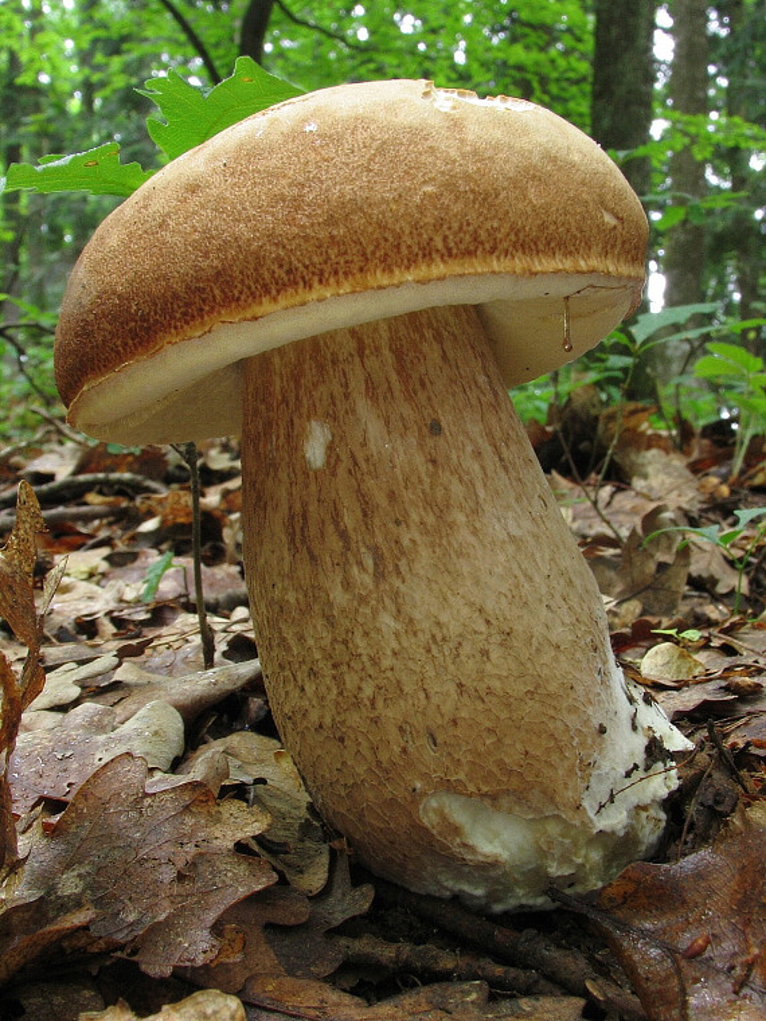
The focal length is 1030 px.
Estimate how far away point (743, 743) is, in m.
0.243
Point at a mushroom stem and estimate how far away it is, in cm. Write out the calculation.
Pixel: (436, 617)
Endpoints: (327, 335), (540, 899)
Apparent size = sqrt((540 - 327)^2 + (899 - 335)^2) = 603 px
True size ≈ 12.5 cm
Depth = focal length * true size / apparent size = 1030 * 12.5 / 603 = 21.4 cm
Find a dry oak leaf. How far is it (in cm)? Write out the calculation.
Pixel: (398, 1006)
Endpoints: (242, 996), (581, 1009)
Apparent size = sqrt((581 - 242)^2 + (1009 - 996)^2) = 339 px
True size ≈ 6.1 cm
Depth = focal length * true size / apparent size = 1030 * 6.1 / 339 = 18.5 cm
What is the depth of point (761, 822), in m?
0.206
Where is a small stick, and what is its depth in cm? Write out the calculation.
Pixel: (442, 963)
Endpoints: (332, 939), (561, 990)
Apparent size = sqrt((561 - 332)^2 + (990 - 939)^2) = 235 px
True size ≈ 4.5 cm
Depth = focal length * true size / apparent size = 1030 * 4.5 / 235 = 19.7 cm
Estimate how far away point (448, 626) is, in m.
0.206
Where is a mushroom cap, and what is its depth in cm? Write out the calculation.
Pixel: (346, 250)
Endpoints: (59, 319), (624, 182)
Apparent size = sqrt((624 - 59)^2 + (319 - 182)^2) = 581 px
True size ≈ 10.3 cm
Depth = focal length * true size / apparent size = 1030 * 10.3 / 581 = 18.3 cm
